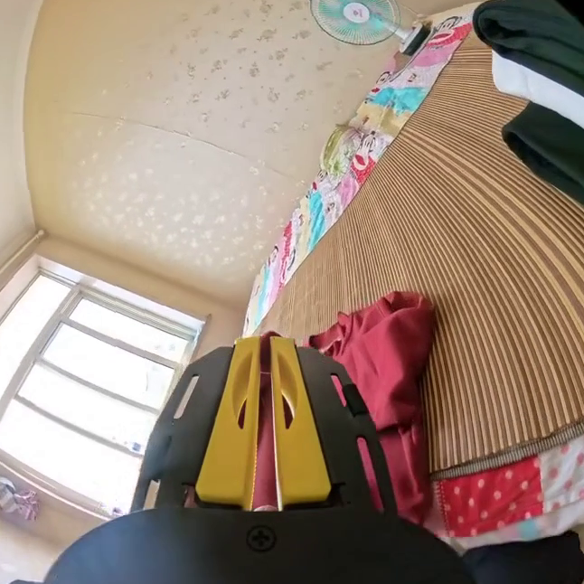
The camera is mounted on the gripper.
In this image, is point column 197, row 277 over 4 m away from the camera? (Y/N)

N

